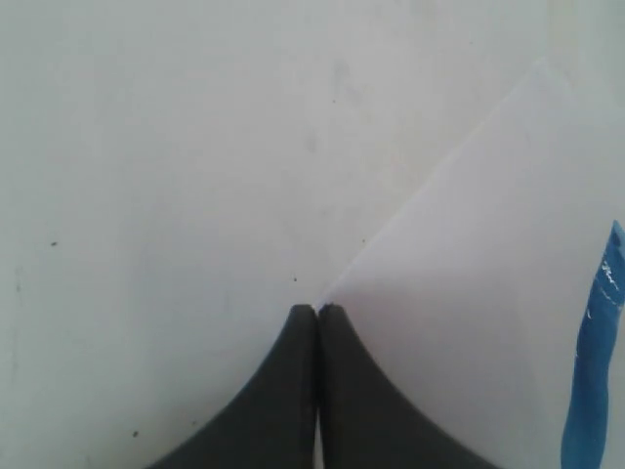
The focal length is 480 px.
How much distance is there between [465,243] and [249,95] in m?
0.09

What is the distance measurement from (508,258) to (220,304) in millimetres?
103

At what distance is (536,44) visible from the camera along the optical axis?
20.7cm

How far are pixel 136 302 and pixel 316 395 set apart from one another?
46 mm

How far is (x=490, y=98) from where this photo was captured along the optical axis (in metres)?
0.18

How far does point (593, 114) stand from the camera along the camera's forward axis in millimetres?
213

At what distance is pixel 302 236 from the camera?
134mm

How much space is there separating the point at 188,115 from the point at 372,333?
0.08 m

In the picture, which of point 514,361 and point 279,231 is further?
point 514,361

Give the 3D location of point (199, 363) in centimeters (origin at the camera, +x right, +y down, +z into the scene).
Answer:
(-2.6, 3.5, 11.3)

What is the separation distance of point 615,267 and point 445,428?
0.349 ft

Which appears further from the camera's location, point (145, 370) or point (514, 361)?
point (514, 361)

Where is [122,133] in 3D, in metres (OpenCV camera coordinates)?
(-0.046, -0.020, 0.119)

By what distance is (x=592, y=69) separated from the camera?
221mm

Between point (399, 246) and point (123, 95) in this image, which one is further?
point (399, 246)

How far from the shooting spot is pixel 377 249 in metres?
0.14

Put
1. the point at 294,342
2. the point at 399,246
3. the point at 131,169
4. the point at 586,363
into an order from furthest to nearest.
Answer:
the point at 586,363 → the point at 399,246 → the point at 131,169 → the point at 294,342

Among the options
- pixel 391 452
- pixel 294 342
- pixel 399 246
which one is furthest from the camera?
pixel 399 246

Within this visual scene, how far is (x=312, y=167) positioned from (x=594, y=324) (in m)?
0.12

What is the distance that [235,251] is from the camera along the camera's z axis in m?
0.12

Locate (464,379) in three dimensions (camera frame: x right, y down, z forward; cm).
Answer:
(4.7, 5.1, 14.7)

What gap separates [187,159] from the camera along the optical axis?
4.90 inches

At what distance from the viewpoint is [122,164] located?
11.7 centimetres
